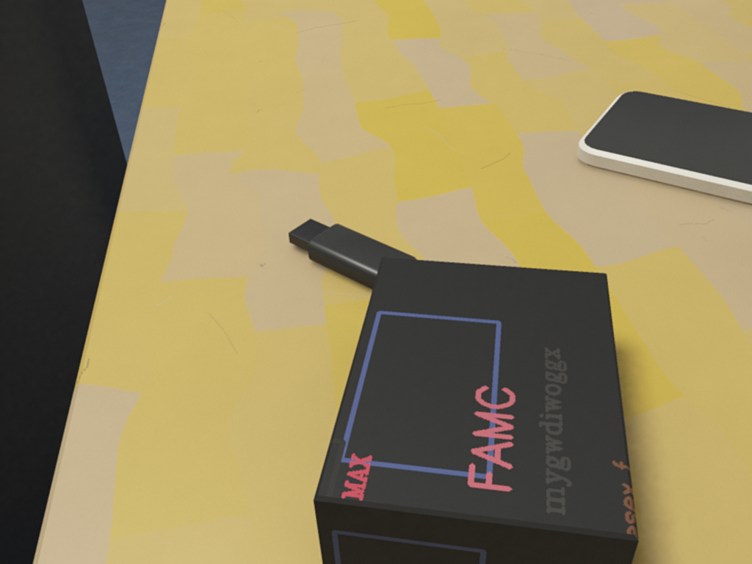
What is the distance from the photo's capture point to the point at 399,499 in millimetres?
151

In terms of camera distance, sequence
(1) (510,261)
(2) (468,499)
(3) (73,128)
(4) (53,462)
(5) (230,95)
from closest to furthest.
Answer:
(2) (468,499) < (1) (510,261) < (5) (230,95) < (4) (53,462) < (3) (73,128)

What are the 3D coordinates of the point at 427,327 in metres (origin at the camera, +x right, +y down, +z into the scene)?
(0.013, 0.012, 0.193)

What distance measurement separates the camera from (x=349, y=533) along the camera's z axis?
15.8cm

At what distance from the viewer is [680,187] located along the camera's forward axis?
29.5cm

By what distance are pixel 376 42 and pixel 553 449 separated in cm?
33.0

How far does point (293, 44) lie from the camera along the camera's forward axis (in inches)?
17.29

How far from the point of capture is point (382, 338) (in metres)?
0.190

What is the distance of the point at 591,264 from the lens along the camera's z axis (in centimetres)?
25.8

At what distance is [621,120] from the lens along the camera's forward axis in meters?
0.327

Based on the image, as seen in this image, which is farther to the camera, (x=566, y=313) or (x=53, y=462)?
(x=53, y=462)

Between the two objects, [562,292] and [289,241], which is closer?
[562,292]

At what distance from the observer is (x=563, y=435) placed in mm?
163

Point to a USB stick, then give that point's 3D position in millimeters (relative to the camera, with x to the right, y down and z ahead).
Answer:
[344,250], at (-11, -11, 255)

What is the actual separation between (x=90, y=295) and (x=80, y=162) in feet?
0.564

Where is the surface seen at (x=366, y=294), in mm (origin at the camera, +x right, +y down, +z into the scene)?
(-3, 4, 249)

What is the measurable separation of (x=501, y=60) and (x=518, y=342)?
262 millimetres

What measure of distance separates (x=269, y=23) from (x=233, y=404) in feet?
1.076
